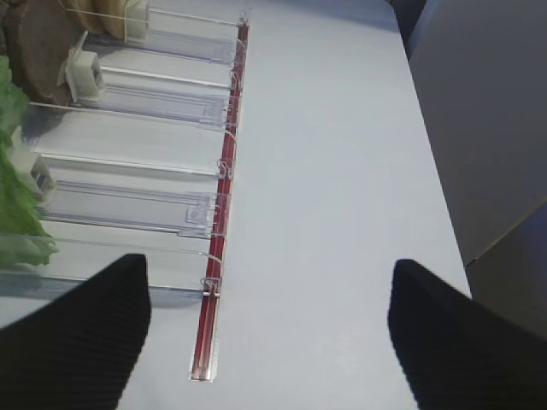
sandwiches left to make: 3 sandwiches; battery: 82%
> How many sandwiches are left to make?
There are 3 sandwiches left to make.
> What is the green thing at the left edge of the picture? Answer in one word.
Lettuce
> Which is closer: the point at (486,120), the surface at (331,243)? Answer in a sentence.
Of the point at (486,120) and the surface at (331,243), the shallower in depth is the surface at (331,243).
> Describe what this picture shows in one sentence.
A pale surface holds a rack of clear strips with a dark red rail along its side, with a green leaf and some brown, round items at the left and two dark gripper fingers at the bottom.
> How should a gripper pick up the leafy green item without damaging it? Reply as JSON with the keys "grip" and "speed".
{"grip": "light and gentle, so the leaf isn't torn or crushed", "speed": "slow"}
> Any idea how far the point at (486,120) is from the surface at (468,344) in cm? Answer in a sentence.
Measured in 3D, the distance from the point at (486,120) to the surface at (468,344) is 67.7 centimetres.
